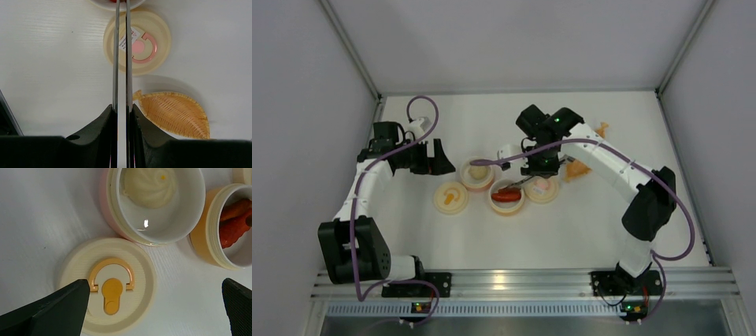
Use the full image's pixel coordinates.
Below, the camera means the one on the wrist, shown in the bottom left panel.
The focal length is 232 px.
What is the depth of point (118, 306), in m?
0.269
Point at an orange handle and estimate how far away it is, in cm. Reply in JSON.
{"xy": [119, 261], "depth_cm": 26.4}
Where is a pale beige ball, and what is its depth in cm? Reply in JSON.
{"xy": [149, 172], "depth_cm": 23.5}
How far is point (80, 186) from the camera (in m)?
0.251
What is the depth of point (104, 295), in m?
0.259
